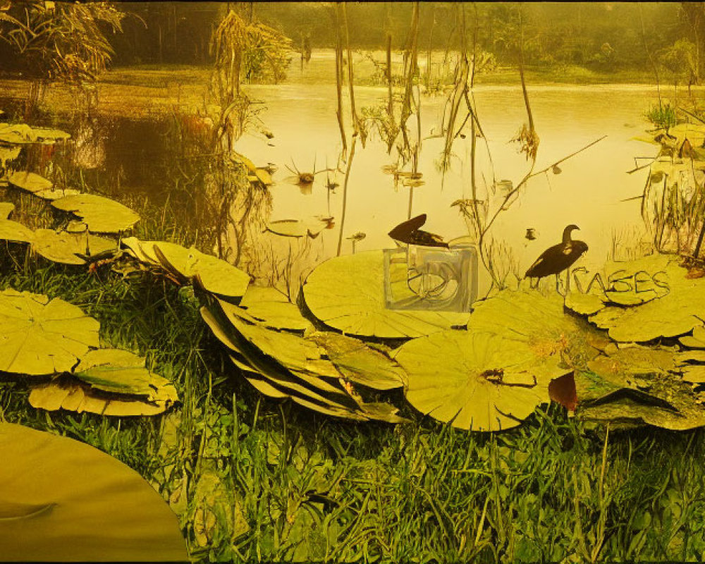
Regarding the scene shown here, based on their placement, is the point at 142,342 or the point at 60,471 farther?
the point at 142,342

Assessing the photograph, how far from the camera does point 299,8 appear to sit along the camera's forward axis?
1879 millimetres

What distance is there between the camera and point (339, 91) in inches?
74.6

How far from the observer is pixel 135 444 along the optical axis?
1.48 m

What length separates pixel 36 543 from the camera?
3.35 ft

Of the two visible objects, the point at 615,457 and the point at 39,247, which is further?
the point at 39,247

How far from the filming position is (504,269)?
74.8 inches

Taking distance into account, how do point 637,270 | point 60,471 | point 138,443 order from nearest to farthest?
1. point 60,471
2. point 138,443
3. point 637,270

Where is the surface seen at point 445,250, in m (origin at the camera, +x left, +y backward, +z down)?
(-0.21, -1.90, -0.07)

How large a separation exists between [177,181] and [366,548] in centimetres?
104

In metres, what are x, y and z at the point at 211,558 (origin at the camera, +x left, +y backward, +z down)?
(0.22, -1.29, 0.43)

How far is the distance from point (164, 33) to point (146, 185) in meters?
0.35

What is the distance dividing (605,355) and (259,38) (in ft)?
3.42

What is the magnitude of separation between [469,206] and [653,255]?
43 cm

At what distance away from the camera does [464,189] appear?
1.91 metres

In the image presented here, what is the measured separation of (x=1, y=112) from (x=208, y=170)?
1.74 ft

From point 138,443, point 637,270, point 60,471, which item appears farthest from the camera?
point 637,270

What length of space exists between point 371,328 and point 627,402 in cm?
53

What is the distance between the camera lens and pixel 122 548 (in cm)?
104

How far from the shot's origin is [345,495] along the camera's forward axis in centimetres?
143

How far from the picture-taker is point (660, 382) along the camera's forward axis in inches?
64.4

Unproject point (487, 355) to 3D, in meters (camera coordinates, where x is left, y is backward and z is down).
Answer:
(-0.27, -1.67, 0.15)

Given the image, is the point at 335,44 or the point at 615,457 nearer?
the point at 615,457
